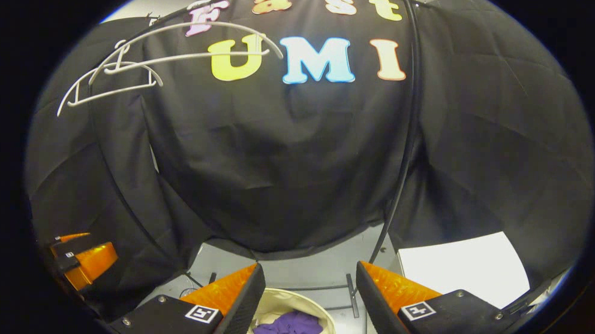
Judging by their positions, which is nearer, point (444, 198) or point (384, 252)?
point (444, 198)

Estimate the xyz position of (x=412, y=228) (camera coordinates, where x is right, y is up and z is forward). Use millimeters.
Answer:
(707, -418, 967)

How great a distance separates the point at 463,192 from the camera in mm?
584

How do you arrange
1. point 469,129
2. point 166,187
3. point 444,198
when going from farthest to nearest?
point 166,187 → point 444,198 → point 469,129

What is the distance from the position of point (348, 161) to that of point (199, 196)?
82.9 cm

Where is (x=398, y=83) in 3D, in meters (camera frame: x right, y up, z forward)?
(0.496, 0.492, 0.787)

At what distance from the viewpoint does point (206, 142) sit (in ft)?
2.890

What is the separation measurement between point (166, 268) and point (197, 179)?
2.089 ft

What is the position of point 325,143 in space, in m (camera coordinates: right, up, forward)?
(0.133, 0.128, 0.893)

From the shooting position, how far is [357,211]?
3.335 feet

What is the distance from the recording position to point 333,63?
783mm

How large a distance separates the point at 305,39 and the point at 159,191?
1.135 metres

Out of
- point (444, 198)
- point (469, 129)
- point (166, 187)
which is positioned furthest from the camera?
point (166, 187)

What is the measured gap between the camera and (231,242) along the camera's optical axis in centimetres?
102.4

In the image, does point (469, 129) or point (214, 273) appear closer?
point (469, 129)

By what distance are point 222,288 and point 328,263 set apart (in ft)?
3.247

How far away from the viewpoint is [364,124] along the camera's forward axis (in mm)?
863

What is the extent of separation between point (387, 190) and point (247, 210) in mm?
800

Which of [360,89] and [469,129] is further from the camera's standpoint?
[360,89]

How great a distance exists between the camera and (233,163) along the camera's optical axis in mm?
907

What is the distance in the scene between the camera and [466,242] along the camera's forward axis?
0.394 m

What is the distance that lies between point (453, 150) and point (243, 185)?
101.2 cm

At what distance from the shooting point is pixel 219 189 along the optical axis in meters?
0.933
